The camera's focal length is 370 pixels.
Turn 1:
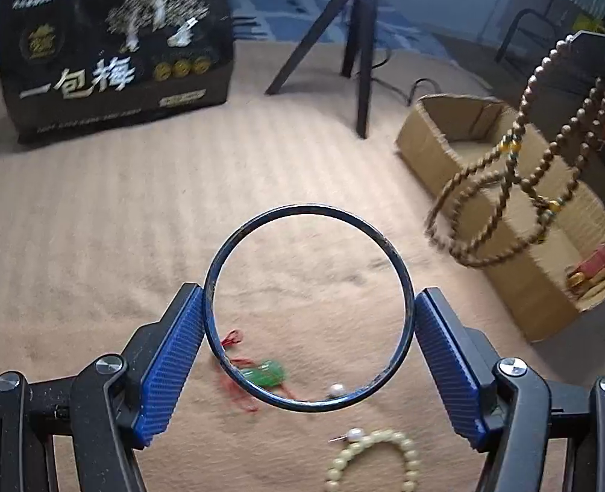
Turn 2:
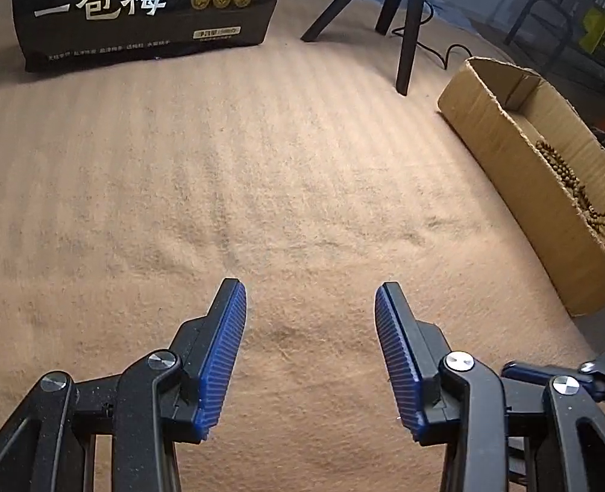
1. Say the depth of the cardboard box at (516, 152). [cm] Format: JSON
{"value_cm": 26.2}
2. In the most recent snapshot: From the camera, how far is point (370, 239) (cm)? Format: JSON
{"value_cm": 23.9}
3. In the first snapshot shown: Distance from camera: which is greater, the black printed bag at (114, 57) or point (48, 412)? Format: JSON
{"value": "black printed bag at (114, 57)"}
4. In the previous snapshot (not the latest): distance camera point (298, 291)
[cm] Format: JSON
{"value_cm": 26.5}
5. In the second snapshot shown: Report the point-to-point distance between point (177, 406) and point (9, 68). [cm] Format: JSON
{"value_cm": 33.5}
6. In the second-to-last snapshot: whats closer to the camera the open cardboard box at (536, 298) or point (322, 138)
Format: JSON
{"value": "open cardboard box at (536, 298)"}
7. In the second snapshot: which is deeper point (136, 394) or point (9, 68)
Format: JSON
{"value": "point (9, 68)"}
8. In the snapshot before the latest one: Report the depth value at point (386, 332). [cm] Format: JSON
{"value_cm": 25.7}
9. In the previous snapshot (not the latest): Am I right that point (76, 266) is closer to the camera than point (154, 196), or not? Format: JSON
{"value": true}
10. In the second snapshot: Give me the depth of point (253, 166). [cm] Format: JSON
{"value_cm": 24.4}
